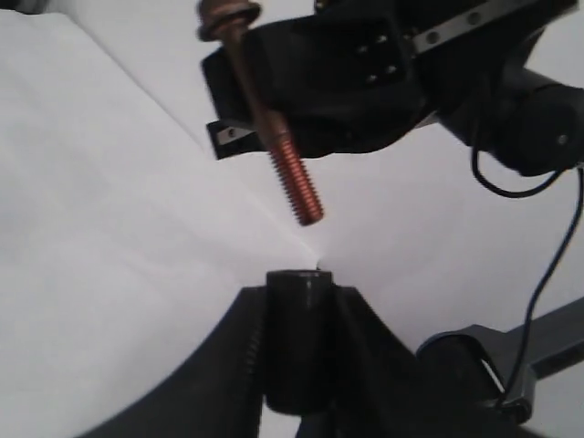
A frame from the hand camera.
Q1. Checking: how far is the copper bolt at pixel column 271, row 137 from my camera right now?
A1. 15.3cm

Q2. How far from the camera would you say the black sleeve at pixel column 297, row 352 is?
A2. 10.0cm

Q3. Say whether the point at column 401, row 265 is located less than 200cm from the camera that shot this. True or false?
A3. True

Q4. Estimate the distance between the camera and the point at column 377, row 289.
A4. 81.0cm

